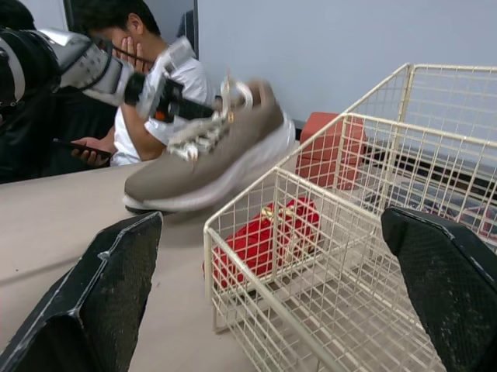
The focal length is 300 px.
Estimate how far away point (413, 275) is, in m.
0.083
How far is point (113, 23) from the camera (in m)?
0.862
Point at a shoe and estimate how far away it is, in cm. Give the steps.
Pixel: (223, 150)
Edge pixels: (183, 131), (237, 185)
Size in the image = √((237 − 183)² + (185 − 131)²) = 76 px
Actual size ≈ 9.0 cm
Depth = focal length × actual size ÷ size in the image = 300 × 9.0 ÷ 76 = 35.5 cm
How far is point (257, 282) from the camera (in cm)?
17.4
